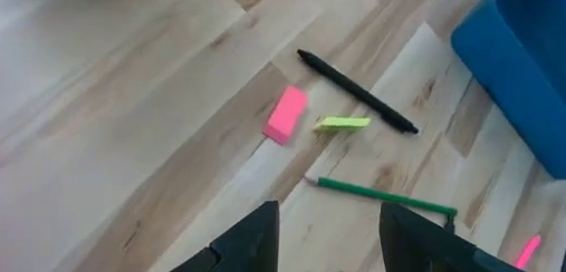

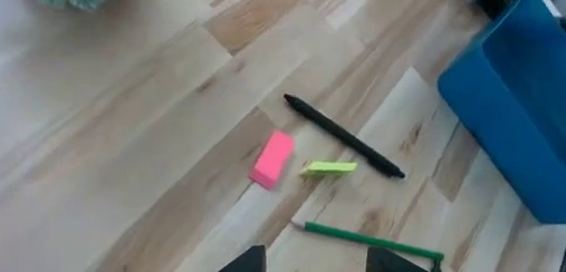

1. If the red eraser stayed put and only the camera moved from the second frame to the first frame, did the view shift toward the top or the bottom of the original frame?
the bottom
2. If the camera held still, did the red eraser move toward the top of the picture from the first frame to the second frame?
no
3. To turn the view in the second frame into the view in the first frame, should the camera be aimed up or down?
down
